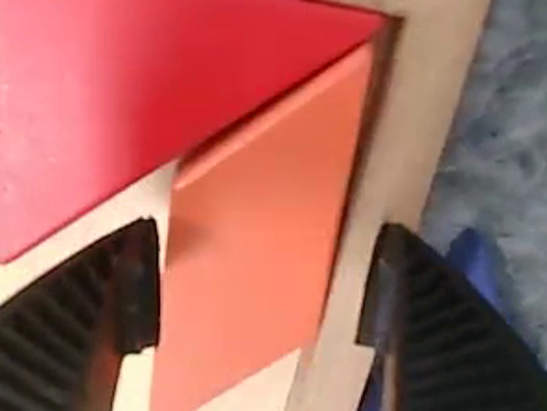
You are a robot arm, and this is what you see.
What distance separates the point at x=280, y=211 from the camera, in cm?
Answer:
13 centimetres
What's the distance from my viewpoint to the point at x=376, y=270, in cm?
Answer:
12 centimetres
What's the distance to the red triangle seen at x=30, y=83 from the camera position, in cm?
Answer:
11 centimetres
